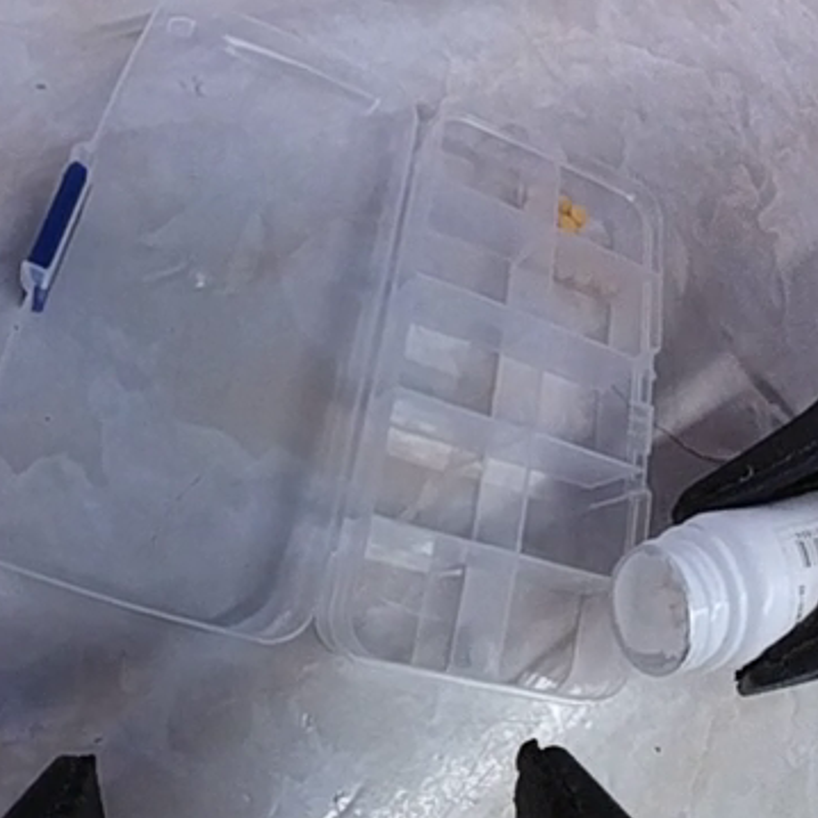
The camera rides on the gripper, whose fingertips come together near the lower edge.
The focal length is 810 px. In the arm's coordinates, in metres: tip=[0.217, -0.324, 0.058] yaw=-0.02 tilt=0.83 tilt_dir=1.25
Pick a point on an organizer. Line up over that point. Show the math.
Organizer: at (326, 370)
Going straight down, the gripper lands at: (225, 748)
Error right in the image ~ 0.020 m
Error up in the image ~ 0.076 m
Image right, in the arm's axes = (cos(yaw), sin(yaw)) = (cos(-0.02), sin(-0.02)) = (1.000, -0.020)
Image up, in the arm's axes = (-sin(yaw), cos(yaw)) = (0.020, 1.000)
Move = error right * image right + error up * image up = 0.020 * (1.000, -0.020) + 0.076 * (0.020, 1.000) = (0.022, 0.076) m
Target = tip + move = (0.217, -0.324) + (0.022, 0.076) = (0.239, -0.248) m
Distance to move = sqrt(0.022**2 + 0.076**2) = 0.079 m
Lined up already (within 0.02 m)? 0.079 >= 0.02, so no
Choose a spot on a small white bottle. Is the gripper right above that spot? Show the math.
Small white bottle: at (721, 586)
Going straight down, the gripper lands at: (225, 748)
Error right in the image ~ 0.080 m
Error up in the image ~ 0.025 m
Image right, in the arm's axes = (cos(yaw), sin(yaw)) = (cos(-0.02), sin(-0.02)) = (1.000, -0.020)
Image up, in the arm's axes = (-sin(yaw), cos(yaw)) = (0.020, 1.000)
Move = error right * image right + error up * image up = 0.080 * (1.000, -0.020) + 0.025 * (0.020, 1.000) = (0.081, 0.023) m
Target = tip + move = (0.217, -0.324) + (0.081, 0.023) = (0.298, -0.301) m
Distance to move = sqrt(0.081**2 + 0.023**2) = 0.084 m
Lined up (within 0.02 m)? 0.084 >= 0.02, so no
